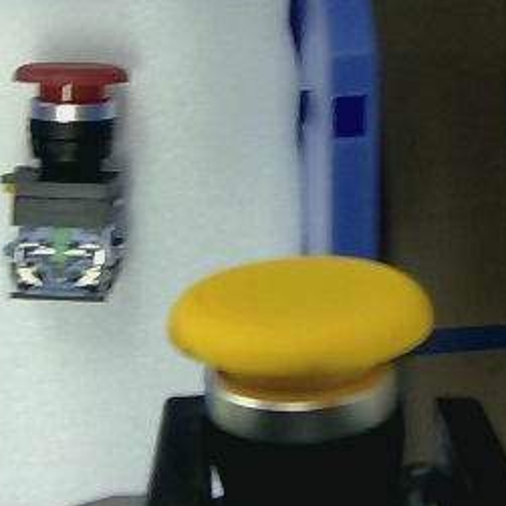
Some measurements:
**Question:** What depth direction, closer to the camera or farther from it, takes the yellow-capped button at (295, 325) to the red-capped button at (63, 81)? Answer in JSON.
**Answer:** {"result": "farther"}

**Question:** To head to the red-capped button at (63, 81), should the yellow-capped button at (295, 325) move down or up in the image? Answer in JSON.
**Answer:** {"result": "up"}

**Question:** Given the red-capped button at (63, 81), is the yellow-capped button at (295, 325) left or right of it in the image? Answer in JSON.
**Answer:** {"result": "right"}

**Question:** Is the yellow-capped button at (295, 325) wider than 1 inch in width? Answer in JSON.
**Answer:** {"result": true}

